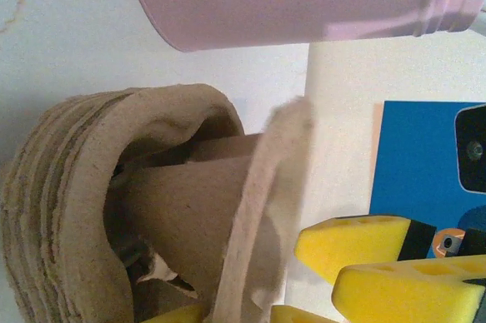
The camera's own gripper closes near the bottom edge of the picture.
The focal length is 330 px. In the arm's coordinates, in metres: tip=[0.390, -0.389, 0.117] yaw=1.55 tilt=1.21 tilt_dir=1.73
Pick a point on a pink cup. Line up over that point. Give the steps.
Pink cup: at (192, 25)
Going straight down, the gripper lands at: (14, 267)
Error right in the image ≈ 0.100 m
Error up in the image ≈ 0.101 m
Image right, in the arm's axes = (cos(yaw), sin(yaw)) = (cos(1.55), sin(1.55)) = (0.021, 1.000)
Image up, in the arm's axes = (-sin(yaw), cos(yaw)) = (-1.000, 0.021)
Move = error right × image right + error up × image up = 0.100 × (0.021, 1.000) + 0.101 × (-1.000, 0.021) = (-0.099, 0.102) m
Goal = tip + move = (0.390, -0.389) + (-0.099, 0.102) = (0.291, -0.287) m
Length of the move = √((-0.099)² + 0.102²) = 0.142 m
Lined up to begin with (within 0.02 m)? 0.142 ≥ 0.02, so no
